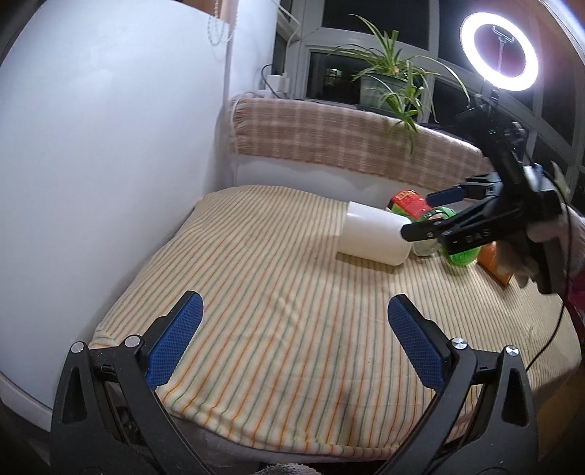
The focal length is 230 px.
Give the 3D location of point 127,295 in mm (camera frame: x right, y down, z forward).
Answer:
(-190, 73, 200)

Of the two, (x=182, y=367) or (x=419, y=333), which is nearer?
(x=419, y=333)

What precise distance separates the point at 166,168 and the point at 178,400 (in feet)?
1.12

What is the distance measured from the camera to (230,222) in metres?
0.35

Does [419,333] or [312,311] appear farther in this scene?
[312,311]

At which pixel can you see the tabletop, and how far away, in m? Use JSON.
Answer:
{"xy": [278, 292], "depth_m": 0.242}

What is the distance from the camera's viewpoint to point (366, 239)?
27.6 cm

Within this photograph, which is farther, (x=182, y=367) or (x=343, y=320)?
(x=343, y=320)

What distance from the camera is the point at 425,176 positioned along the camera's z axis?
42.9 cm

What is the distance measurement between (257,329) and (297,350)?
43mm

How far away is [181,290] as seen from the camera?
0.732 feet

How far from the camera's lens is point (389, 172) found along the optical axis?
1.471 ft

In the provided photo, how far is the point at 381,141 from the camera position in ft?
1.37

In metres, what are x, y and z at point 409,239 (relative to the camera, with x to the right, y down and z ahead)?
(0.116, 0.008, 0.205)

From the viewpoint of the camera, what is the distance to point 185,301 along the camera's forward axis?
0.09 m

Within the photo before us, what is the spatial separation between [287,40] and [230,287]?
1123mm

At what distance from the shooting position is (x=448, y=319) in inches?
8.60

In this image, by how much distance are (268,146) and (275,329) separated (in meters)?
0.40
